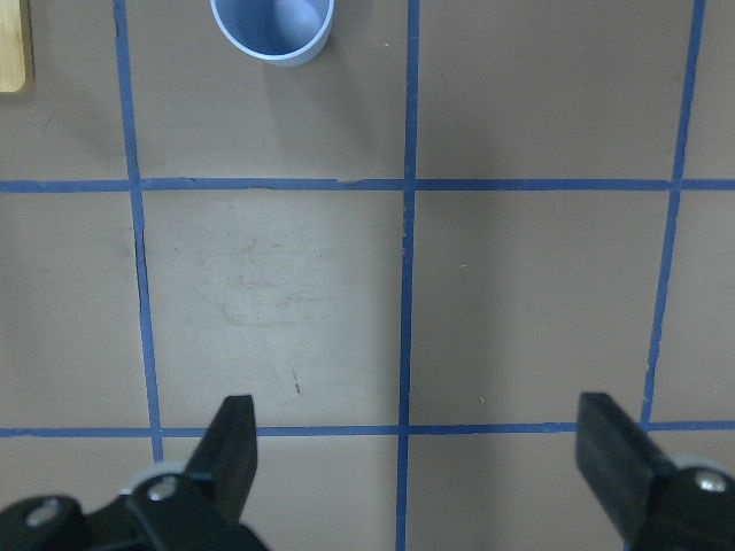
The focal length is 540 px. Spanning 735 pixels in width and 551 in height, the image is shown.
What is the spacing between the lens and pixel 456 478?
0.538 meters

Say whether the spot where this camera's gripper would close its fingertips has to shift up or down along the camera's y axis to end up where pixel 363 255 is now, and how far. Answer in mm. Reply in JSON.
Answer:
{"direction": "up", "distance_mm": 55}

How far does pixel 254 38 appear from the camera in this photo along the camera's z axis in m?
0.419

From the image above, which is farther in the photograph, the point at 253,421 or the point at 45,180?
the point at 45,180

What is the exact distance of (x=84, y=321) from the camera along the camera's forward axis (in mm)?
491

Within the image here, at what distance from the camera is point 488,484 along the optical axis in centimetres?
54.1

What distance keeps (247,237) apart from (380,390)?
19.1 centimetres

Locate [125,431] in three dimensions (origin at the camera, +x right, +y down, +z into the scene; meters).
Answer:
(-0.242, 0.152, 0.517)

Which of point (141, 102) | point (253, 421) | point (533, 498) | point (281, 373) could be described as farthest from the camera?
point (533, 498)

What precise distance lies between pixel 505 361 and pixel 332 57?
1.032 feet

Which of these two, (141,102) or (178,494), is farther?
(141,102)

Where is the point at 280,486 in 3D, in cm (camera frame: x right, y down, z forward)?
(-9.5, 21.2, 53.4)

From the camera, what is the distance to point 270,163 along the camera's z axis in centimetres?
46.5

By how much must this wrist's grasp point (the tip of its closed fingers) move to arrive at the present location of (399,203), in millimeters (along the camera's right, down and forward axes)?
(8, -100, 316)

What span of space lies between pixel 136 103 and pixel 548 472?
516 millimetres

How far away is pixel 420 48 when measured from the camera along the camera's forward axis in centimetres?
44.8

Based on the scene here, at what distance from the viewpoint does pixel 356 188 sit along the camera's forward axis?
18.57 inches

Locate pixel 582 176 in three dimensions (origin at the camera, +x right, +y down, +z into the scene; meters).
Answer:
(0.182, -0.086, 0.475)

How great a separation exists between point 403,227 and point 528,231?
0.113 metres

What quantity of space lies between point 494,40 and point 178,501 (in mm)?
445

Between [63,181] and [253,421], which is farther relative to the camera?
[63,181]

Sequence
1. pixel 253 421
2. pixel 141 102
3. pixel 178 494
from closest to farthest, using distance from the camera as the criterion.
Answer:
pixel 178 494 < pixel 253 421 < pixel 141 102

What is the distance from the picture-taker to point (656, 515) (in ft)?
0.286

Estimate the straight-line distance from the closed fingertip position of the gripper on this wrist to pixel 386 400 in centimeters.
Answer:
36.8

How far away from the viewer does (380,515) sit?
545 millimetres

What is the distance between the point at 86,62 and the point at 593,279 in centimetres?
47.8

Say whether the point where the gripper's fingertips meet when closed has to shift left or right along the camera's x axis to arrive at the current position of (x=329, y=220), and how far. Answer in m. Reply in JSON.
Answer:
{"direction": "left", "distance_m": 0.054}
